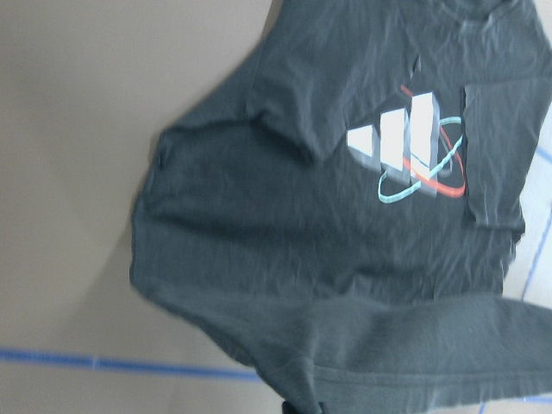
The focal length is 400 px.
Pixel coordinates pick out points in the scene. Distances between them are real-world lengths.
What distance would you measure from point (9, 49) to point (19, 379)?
267 millimetres

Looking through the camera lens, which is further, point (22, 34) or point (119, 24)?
point (119, 24)

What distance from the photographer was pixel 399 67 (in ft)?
1.51

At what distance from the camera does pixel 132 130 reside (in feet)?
1.13

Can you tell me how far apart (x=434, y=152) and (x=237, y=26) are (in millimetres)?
292

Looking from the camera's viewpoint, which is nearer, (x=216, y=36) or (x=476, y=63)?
(x=216, y=36)

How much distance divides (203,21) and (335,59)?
0.14 metres

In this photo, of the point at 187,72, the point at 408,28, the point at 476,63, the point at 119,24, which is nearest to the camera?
the point at 119,24

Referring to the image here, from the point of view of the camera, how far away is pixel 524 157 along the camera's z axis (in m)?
0.60

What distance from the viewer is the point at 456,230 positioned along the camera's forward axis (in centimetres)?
55.5

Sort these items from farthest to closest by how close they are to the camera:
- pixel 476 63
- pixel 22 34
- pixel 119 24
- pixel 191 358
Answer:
pixel 476 63
pixel 191 358
pixel 119 24
pixel 22 34

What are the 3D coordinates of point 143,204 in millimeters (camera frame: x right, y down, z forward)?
(-118, -4, 357)

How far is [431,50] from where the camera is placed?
0.48 meters

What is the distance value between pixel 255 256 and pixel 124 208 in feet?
0.46

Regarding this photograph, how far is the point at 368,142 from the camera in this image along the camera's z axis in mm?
460

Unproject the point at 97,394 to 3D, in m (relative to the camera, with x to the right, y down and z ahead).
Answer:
(-0.166, 0.171, 0.369)

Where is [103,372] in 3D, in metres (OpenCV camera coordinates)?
(-0.159, 0.150, 0.368)

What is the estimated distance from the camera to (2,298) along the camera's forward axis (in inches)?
12.62

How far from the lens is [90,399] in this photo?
0.37 m

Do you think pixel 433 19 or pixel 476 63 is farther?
pixel 476 63

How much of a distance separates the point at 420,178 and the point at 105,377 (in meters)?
0.41

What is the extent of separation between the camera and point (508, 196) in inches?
23.38

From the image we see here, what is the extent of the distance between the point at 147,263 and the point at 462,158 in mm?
421
